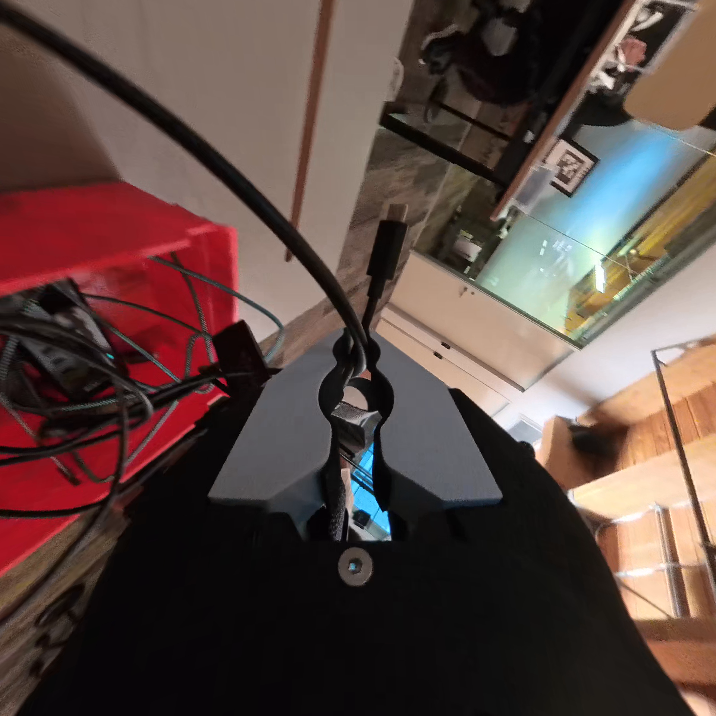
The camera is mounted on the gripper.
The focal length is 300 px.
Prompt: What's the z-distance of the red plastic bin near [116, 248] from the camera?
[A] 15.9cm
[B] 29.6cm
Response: A

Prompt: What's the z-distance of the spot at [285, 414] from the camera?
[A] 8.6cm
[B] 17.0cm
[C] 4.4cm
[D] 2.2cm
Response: A

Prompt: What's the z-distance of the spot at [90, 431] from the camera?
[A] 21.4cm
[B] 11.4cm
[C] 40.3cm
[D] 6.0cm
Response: A

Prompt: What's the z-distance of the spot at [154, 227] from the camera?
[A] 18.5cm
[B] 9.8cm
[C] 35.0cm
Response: A

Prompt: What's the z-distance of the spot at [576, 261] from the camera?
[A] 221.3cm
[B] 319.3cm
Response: B

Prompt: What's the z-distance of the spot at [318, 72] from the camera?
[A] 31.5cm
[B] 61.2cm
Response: A

